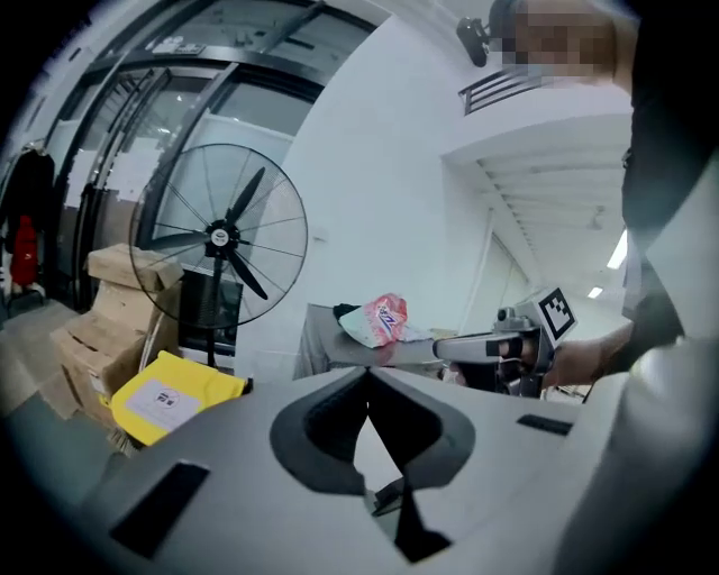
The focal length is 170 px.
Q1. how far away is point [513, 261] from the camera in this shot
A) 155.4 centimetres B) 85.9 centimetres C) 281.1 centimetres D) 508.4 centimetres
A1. C

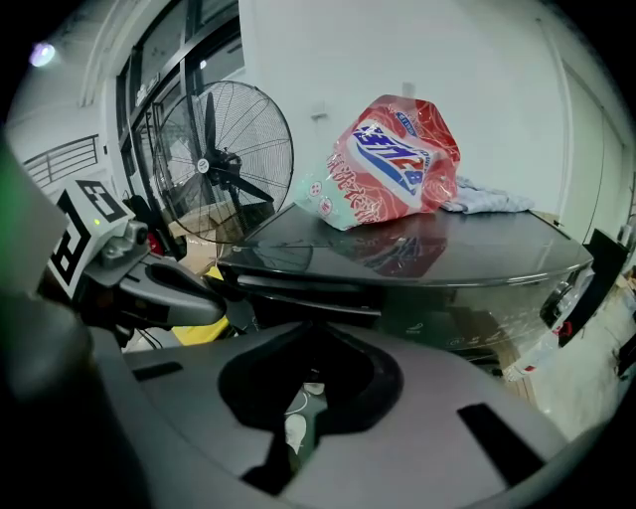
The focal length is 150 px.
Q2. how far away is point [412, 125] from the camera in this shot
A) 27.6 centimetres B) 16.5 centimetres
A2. B

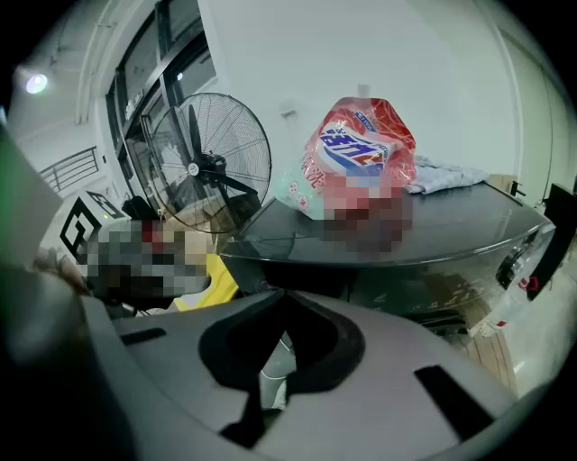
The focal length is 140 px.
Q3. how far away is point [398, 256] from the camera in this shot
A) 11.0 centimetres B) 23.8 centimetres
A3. A

